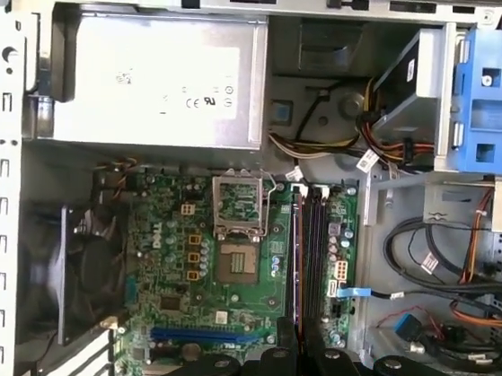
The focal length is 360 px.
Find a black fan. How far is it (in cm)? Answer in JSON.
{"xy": [72, 249], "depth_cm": 23.3}
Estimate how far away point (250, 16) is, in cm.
21.0
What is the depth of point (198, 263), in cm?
36.4
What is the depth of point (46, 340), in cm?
24.7
